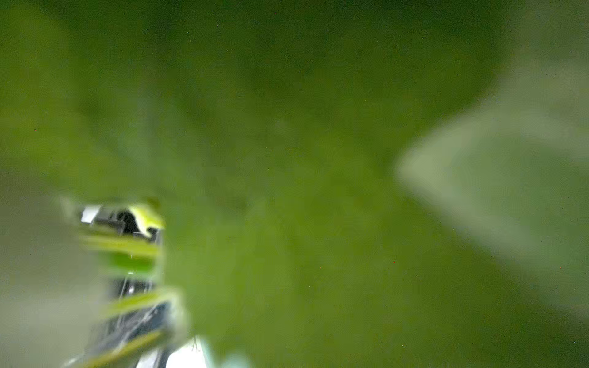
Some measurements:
Measured in 3D, the distance from the spot at x=427, y=349 to the spot at x=117, y=346 is 10 centimetres.
A straight line from the spot at x=170, y=320 to the spot at x=409, y=350 would be 9 centimetres long.
In camera coordinates, the spot at x=395, y=331 has a depth of 7 centimetres.
In camera coordinates, the spot at x=117, y=346 has a depth of 6 centimetres.
Measured from the camera, the closer of the spot at x=170, y=320 and the spot at x=409, y=350 is the spot at x=409, y=350.
